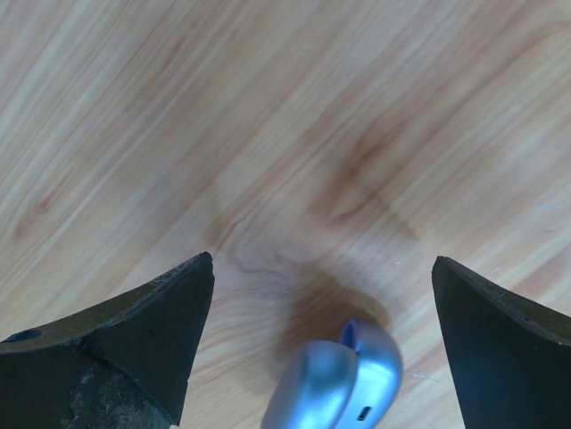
[request] Along the viewing direction, how far away is the spot at pixel (293,83)?
A. 23 centimeters B. 14 centimeters C. 39 centimeters D. 65 centimeters
[reply] B
[request] Let me know the depth of the spot at pixel (398,313).
A. 31 centimeters B. 17 centimeters
[reply] B
[request] How far off is the spot at pixel (476,338) from the case near (338,379)?
A. 10 centimeters B. 2 centimeters C. 3 centimeters D. 6 centimeters
[reply] D
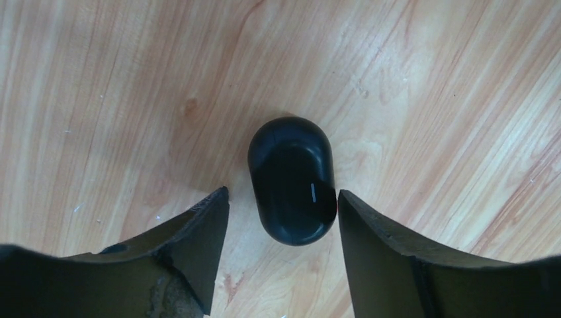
[request] Along the viewing direction, how far away is the spot at pixel (469,118)?
A. 34 centimeters B. 15 centimeters C. 51 centimeters D. 23 centimeters
[reply] B
[request] Let me know the depth of the black oval charging case near (292,179).
A. 29 centimeters B. 42 centimeters C. 13 centimeters D. 19 centimeters
[reply] C
[request] How far off is the black oval charging case near (292,179) from the spot at pixel (485,45)?
A. 12 centimeters B. 17 centimeters
[reply] A
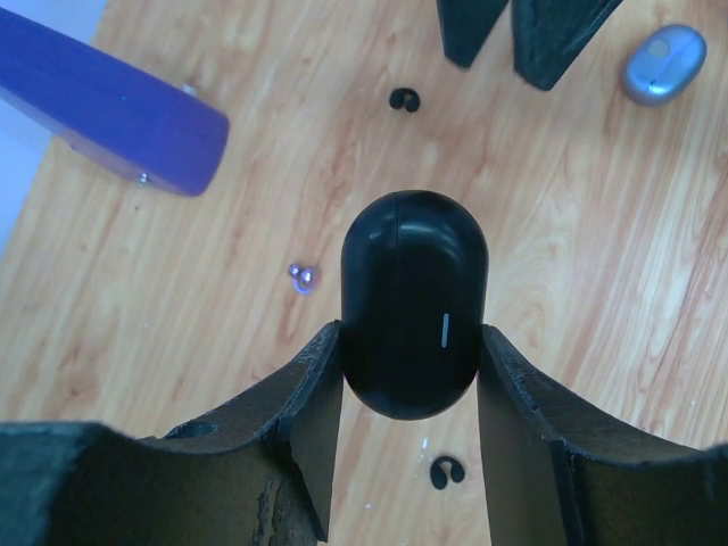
[request] Along the viewing direction, how far away is the black charging case near (413,298)?
A. 8 centimeters B. 12 centimeters
[reply] B
[request] Let me know the depth of the spot at pixel (612,269).
A. 21 centimeters B. 36 centimeters
[reply] B
[request] How far off is the spot at pixel (554,271) from the black charging case near (413,298)?
A. 133 centimeters B. 61 centimeters C. 28 centimeters D. 13 centimeters
[reply] C
